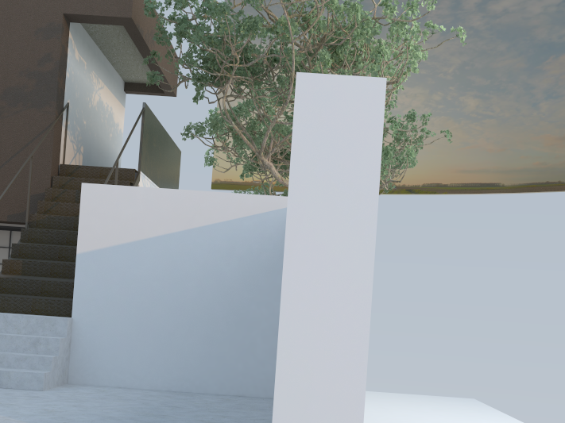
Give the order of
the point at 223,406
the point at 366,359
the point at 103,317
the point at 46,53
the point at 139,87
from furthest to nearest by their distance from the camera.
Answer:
the point at 139,87, the point at 46,53, the point at 103,317, the point at 223,406, the point at 366,359

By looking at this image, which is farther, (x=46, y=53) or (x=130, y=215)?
(x=46, y=53)

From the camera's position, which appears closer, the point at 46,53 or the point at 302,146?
the point at 302,146

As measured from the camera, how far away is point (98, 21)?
10.7 metres

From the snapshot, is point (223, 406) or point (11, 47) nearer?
point (223, 406)

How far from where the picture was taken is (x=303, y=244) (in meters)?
3.76

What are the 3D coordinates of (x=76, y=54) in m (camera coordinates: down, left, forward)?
(-2.37, 3.14, 11.15)

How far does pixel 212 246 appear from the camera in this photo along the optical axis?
782 centimetres

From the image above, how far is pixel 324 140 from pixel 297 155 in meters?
0.16

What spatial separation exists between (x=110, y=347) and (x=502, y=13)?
16978 mm

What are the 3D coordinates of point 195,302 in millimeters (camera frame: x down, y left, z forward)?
(1012, 961, 7734)

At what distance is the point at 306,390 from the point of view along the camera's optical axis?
365 cm

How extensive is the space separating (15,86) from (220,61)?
9.91 feet

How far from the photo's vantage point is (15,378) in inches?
272

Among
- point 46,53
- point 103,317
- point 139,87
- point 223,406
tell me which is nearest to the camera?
point 223,406

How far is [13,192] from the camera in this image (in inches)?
400

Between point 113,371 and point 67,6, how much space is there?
18.4ft

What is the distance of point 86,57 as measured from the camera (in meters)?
11.6

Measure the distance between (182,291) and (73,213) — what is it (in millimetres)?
2667

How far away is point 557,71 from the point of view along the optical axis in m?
19.7

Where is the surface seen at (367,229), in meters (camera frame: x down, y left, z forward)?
(0.10, -0.45, 3.76)

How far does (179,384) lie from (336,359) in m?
4.34

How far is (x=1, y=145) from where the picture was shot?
10.3 meters
